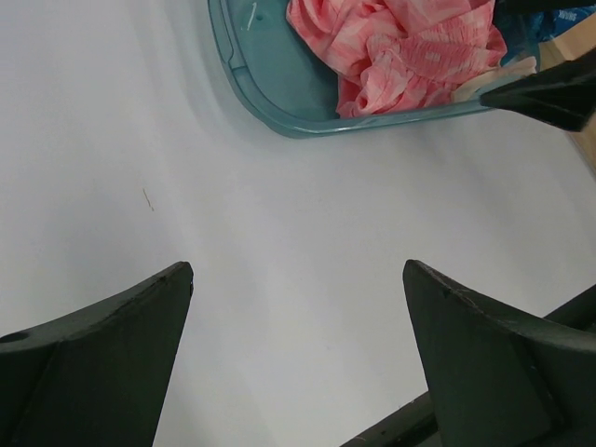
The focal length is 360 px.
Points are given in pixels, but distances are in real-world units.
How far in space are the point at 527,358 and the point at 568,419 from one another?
1.1cm

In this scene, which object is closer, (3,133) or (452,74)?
(3,133)

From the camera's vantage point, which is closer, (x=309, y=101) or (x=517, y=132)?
(x=309, y=101)

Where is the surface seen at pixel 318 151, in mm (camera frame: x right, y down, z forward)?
(21, -87, 423)

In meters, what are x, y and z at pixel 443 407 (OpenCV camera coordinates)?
(0.043, 0.055, 0.109)

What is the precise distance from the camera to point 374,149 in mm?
441

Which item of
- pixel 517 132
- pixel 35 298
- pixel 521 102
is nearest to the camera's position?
pixel 521 102

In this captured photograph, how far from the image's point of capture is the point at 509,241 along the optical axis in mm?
468

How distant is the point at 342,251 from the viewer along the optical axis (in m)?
0.410

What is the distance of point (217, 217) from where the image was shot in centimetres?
38.2

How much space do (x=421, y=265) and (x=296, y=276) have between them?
26.7 cm

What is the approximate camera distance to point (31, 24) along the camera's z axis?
0.369 meters

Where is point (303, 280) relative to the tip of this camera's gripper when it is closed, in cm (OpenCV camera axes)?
(0.4, 4.1, 24.4)

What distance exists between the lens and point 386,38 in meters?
0.392

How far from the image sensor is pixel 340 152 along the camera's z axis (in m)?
0.430

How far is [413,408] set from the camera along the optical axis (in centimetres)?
40.4

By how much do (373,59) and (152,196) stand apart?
0.271 m

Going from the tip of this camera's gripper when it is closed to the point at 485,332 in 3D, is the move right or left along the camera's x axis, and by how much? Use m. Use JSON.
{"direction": "right", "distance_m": 0.044}

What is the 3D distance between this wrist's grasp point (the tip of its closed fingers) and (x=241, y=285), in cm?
23.9

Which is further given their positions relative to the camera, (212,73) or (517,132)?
(517,132)

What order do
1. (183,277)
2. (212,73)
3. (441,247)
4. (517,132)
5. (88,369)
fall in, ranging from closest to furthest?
(88,369) → (183,277) → (212,73) → (441,247) → (517,132)

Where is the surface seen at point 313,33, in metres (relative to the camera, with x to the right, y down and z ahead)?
(0.014, -0.226, 0.425)

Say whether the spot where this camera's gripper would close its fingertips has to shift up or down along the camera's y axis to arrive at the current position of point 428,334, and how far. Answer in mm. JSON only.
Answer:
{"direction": "down", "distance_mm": 18}

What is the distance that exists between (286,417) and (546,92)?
1.208ft

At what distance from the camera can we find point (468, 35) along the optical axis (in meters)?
0.407

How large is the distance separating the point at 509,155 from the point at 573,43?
6.58 inches

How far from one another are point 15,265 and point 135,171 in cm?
13.6
